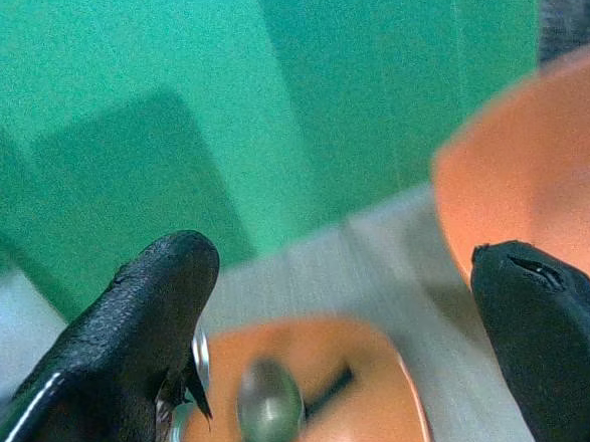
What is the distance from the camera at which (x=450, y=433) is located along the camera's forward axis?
0.665ft

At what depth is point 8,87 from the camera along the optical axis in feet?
0.981

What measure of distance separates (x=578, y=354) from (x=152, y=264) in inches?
2.97

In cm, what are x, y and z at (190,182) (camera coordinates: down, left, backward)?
(-3.4, 9.1, -36.0)

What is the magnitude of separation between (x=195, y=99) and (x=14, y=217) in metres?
0.176

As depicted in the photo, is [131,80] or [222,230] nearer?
[131,80]

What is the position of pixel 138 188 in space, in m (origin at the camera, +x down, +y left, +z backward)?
(-0.028, 0.133, -0.350)

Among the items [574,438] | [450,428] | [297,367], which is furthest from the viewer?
[297,367]

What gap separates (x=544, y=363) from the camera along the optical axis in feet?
0.233

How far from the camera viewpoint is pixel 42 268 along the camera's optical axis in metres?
0.358

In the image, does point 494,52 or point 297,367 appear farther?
point 494,52

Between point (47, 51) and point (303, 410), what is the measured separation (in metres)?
0.302

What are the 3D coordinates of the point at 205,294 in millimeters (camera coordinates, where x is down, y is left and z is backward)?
(18, 21, -98)

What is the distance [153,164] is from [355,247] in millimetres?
185

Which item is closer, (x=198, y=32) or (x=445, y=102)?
(x=198, y=32)

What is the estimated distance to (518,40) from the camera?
0.374 meters

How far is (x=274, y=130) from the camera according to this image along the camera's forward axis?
1.174 feet

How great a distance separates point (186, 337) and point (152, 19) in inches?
11.42

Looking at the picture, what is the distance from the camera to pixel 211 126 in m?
0.344

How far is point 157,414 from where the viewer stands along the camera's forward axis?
0.234 feet

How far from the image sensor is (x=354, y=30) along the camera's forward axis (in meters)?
0.337

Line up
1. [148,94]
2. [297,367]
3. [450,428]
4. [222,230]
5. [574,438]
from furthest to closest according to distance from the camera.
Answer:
[222,230] > [148,94] > [297,367] > [450,428] > [574,438]

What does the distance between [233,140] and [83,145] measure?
11.8 cm
